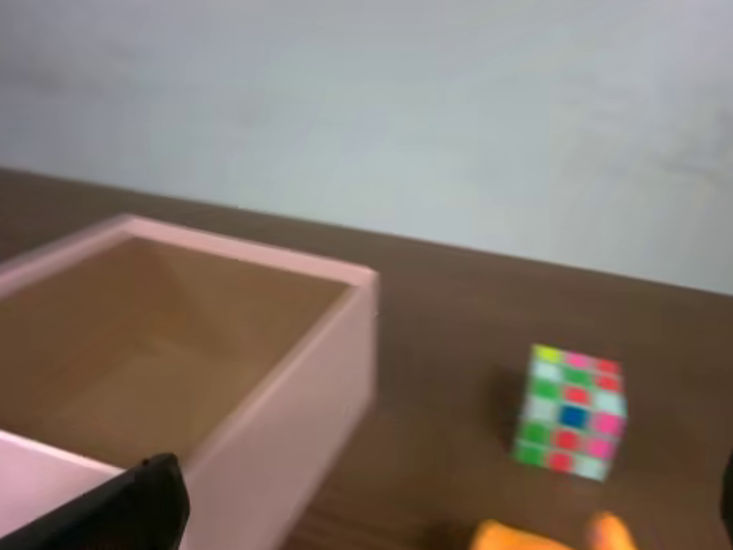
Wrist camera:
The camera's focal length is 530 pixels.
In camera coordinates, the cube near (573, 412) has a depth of 313 mm.
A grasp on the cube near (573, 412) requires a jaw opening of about 59 mm.
